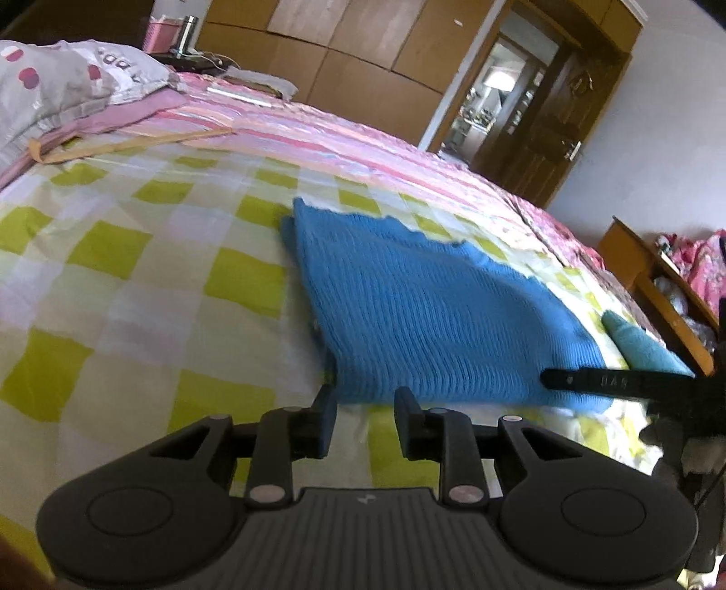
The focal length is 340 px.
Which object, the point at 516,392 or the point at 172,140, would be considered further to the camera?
the point at 172,140

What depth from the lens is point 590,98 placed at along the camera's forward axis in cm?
181.7

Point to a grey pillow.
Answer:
[59, 86]

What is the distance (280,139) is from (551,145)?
8.547ft

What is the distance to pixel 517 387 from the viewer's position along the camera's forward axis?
23.8 centimetres

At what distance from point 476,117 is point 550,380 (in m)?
6.236

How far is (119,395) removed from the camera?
132 mm

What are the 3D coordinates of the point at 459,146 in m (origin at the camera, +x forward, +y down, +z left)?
(5.194, -2.920, -1.623)

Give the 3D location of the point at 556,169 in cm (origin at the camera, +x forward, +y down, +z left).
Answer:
(219.4, -115.1, -150.0)

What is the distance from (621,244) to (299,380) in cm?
187.6

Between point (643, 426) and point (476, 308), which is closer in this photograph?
point (476, 308)

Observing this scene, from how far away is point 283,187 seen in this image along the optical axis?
37.8 cm

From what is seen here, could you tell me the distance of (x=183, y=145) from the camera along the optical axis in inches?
16.17

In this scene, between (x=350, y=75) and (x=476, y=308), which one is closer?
(x=476, y=308)

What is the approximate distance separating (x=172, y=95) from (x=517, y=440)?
0.824 meters

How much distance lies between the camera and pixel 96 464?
102 mm

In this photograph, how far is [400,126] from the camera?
2.026 meters

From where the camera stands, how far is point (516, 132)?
2.740 metres
